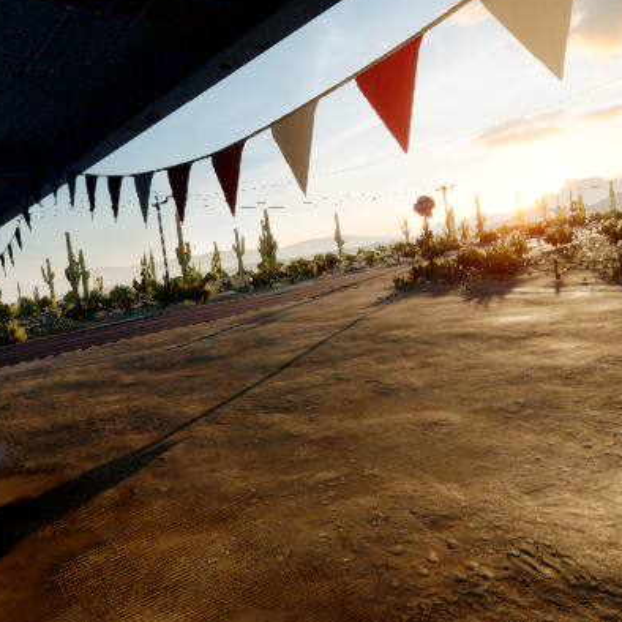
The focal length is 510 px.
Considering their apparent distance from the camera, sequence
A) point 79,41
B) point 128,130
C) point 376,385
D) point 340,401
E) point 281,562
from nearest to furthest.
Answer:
point 79,41 → point 128,130 → point 281,562 → point 340,401 → point 376,385

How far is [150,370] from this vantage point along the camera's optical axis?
1442 centimetres

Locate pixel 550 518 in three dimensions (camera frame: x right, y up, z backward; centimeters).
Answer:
(227, -199, -532)

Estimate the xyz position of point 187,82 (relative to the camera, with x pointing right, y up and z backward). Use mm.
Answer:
(-767, 1403, -2956)

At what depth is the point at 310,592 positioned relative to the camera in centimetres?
454

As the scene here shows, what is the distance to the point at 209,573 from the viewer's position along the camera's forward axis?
4940mm

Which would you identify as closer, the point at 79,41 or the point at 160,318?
the point at 79,41

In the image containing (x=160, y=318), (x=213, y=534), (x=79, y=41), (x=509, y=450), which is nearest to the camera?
(x=79, y=41)

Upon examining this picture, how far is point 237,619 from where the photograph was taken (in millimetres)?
4286

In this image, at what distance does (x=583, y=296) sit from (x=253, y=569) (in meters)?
16.4

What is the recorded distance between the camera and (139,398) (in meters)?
11.7

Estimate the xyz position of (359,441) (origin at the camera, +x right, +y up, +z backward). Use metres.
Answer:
(0.67, -1.93, -7.82)

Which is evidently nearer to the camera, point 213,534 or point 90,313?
point 213,534

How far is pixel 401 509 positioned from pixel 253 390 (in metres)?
5.96

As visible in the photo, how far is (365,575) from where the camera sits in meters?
4.73

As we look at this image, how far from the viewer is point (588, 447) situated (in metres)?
6.86

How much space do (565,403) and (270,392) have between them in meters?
5.44

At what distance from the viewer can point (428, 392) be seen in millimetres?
9833

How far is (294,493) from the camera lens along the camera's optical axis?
6.43 metres

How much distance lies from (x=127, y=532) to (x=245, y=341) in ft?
36.2

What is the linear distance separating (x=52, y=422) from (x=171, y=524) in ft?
19.4

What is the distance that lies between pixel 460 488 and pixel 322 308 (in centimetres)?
1720

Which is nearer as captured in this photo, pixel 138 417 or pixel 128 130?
pixel 128 130
